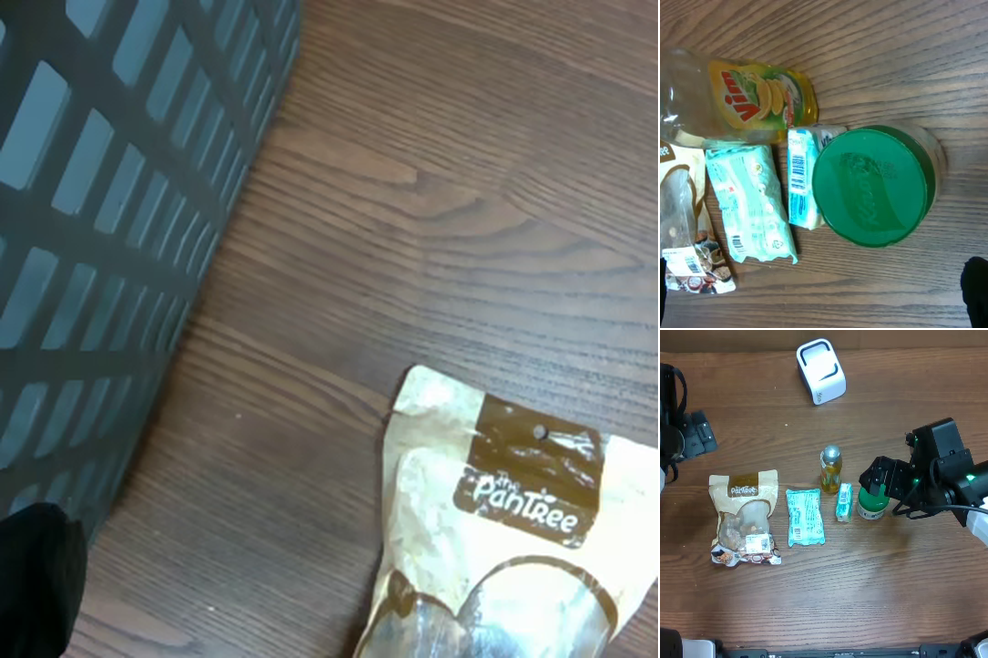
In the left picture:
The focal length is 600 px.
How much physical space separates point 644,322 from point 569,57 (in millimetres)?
154

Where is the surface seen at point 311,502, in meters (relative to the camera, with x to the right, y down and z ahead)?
(-0.009, 0.094, 0.323)

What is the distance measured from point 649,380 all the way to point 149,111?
10.83 inches

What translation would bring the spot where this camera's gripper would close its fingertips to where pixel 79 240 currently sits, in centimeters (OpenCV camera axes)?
(-7.7, -6.0, 8.2)

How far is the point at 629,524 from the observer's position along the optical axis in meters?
0.293

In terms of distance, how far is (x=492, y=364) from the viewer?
1.043ft

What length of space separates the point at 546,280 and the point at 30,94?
26.3 cm

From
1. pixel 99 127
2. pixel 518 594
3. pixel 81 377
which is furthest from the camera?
pixel 518 594

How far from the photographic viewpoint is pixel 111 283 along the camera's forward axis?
8.29 inches

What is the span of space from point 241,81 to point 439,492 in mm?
214

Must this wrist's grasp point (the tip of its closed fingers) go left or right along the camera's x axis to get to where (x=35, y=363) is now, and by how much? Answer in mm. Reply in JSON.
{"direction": "left", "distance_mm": 90}

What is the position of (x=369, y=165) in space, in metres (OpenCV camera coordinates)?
(0.024, -0.092, 0.334)

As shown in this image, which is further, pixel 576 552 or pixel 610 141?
pixel 610 141

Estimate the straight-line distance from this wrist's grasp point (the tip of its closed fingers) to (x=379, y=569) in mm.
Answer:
242

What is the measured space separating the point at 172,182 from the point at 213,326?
12.3 centimetres

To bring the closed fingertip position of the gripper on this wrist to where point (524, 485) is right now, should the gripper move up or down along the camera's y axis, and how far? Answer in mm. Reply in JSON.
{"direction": "down", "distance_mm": 45}

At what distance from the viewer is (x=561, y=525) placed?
0.294m

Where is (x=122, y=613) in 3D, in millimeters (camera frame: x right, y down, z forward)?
(-113, 156, 330)

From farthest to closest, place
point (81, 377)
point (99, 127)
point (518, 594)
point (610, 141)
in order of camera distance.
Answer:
point (610, 141), point (518, 594), point (81, 377), point (99, 127)

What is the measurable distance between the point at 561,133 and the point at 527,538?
21.9cm

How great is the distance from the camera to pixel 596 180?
32.0 cm

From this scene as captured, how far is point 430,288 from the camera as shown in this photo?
1.066 ft

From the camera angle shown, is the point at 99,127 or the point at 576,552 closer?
the point at 99,127

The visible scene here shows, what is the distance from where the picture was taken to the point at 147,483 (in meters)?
0.334

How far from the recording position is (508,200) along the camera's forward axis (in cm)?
32.4

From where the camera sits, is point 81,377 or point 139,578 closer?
point 81,377

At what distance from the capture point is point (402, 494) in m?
0.297
